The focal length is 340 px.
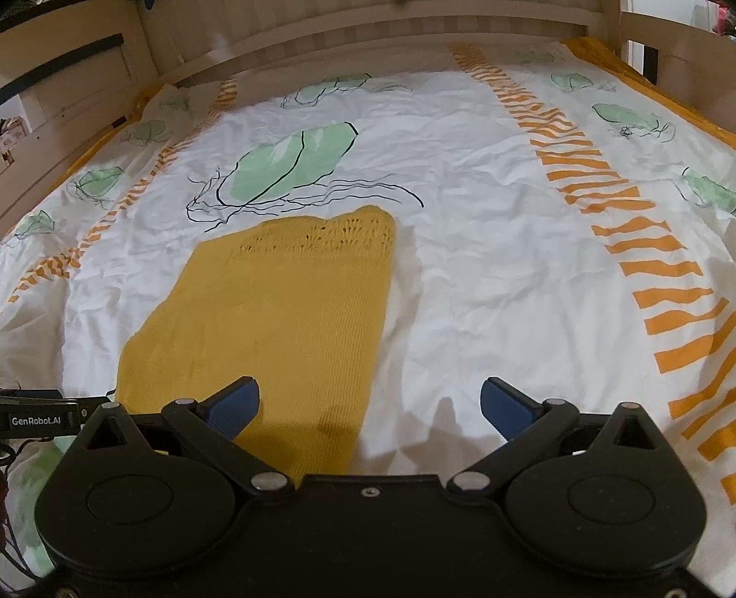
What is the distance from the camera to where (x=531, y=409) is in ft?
0.297

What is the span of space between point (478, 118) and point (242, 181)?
0.393 meters

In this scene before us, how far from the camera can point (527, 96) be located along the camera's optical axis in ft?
1.790

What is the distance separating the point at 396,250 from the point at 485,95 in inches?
19.28

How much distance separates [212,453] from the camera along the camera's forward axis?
2.49 inches

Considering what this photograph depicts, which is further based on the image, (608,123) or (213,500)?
(608,123)

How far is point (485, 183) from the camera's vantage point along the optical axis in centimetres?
34.6

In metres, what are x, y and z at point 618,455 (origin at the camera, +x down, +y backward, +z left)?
(0.033, -0.054, -0.053)

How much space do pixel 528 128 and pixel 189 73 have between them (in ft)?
4.467

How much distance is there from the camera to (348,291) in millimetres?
225

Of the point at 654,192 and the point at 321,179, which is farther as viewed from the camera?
the point at 321,179

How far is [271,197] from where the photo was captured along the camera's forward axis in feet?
1.419

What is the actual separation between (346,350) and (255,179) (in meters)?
0.405

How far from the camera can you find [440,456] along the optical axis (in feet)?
0.530

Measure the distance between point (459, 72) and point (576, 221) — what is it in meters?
0.685

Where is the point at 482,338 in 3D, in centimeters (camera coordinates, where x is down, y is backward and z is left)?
(2.2, -20.8, -6.9)

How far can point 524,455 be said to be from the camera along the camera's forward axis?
63 mm

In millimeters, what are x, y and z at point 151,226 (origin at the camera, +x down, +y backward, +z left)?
(-121, -456, 351)

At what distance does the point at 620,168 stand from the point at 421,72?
67.8cm

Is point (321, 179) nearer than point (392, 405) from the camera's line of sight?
No

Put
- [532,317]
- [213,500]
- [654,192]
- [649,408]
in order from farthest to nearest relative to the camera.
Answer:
[654,192] > [532,317] > [649,408] > [213,500]

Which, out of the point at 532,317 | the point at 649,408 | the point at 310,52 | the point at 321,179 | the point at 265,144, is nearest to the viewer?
the point at 649,408

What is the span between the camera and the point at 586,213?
279mm
